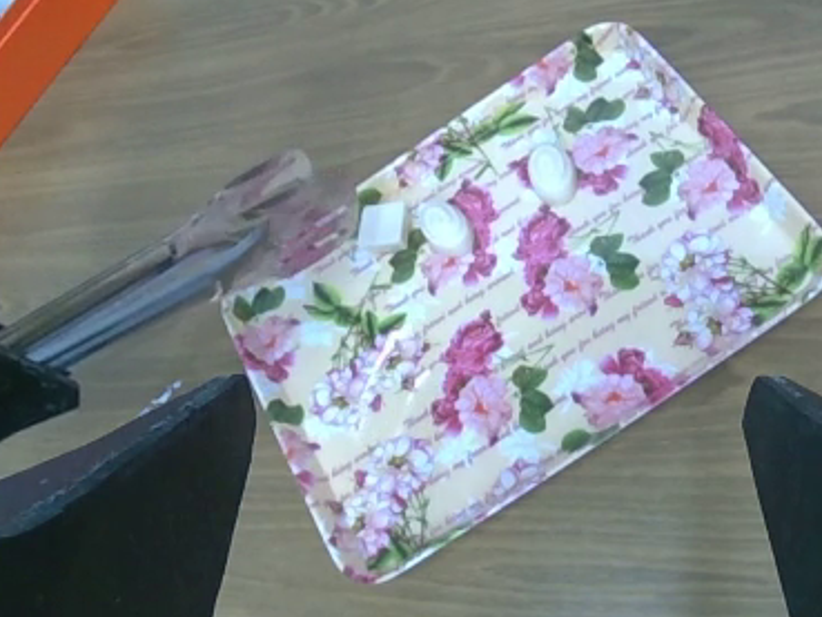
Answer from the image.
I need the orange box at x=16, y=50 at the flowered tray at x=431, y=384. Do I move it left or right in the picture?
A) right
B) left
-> A)
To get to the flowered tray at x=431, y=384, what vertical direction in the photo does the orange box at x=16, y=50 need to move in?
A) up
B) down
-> B)
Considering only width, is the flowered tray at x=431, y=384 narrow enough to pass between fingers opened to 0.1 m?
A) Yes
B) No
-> B)
